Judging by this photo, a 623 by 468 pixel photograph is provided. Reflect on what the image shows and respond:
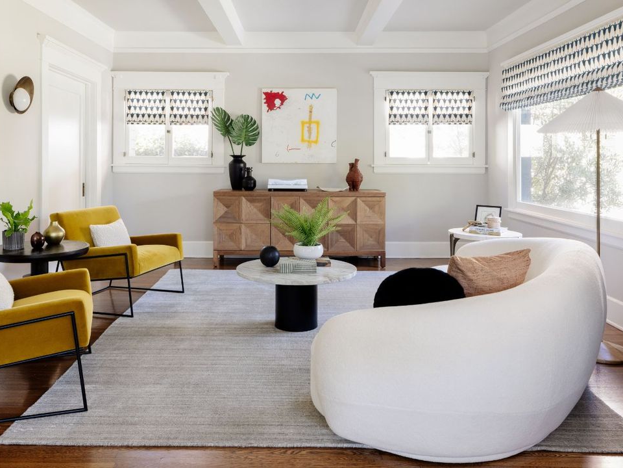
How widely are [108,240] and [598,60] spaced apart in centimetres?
409

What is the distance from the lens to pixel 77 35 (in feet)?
17.5

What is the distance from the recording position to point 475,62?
6.44 metres

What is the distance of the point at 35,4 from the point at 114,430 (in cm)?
391

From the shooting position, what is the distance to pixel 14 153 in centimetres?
419

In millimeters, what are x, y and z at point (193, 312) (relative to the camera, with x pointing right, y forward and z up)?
(-901, 3996, -602)

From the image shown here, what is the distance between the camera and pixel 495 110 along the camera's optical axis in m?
6.22

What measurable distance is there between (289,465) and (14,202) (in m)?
3.43

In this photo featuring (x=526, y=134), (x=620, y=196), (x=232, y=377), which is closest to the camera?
(x=232, y=377)

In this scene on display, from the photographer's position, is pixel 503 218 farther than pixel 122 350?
Yes

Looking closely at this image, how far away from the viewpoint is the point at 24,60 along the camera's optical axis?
4.29 m

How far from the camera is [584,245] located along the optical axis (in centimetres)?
262

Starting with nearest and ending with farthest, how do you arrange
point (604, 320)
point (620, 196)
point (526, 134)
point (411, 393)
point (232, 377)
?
point (411, 393)
point (604, 320)
point (232, 377)
point (620, 196)
point (526, 134)

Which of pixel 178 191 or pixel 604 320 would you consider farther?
pixel 178 191

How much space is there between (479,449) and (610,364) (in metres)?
1.58

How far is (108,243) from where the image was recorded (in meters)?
4.23

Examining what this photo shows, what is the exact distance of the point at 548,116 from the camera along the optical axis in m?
5.10

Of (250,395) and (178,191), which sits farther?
(178,191)

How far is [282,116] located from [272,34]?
97cm

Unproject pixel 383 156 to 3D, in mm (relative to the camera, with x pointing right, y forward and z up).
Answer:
(878, 6505, 953)

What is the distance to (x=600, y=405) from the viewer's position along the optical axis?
249cm

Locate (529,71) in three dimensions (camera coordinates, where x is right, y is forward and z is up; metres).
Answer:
(2.13, 5.23, 1.59)

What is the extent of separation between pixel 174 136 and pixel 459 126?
350 centimetres
